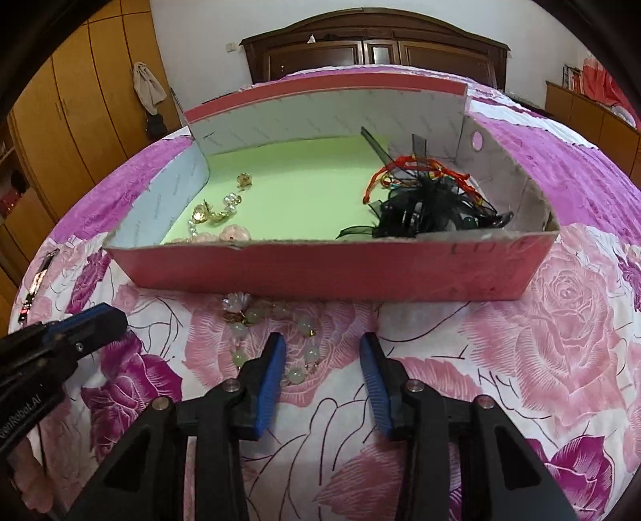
I need the actual distance from the red box at 332,276 to the spot at 123,355, not the on-screen one. Spell it out.
Thirteen centimetres
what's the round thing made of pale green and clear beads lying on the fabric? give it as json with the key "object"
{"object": "beaded bracelet"}
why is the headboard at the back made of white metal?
it isn't, it's brown wood
Distance of the red box at 332,276 from the lens? Spell it out.
Ten centimetres
At what distance from the camera does the spot at 203,343 appear? Spell it out.
Eleven centimetres
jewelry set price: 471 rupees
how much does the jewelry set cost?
471 rupees
The spot at 329,419 closer than the spot at 123,355?
Yep
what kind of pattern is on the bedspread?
pink and purple flowers
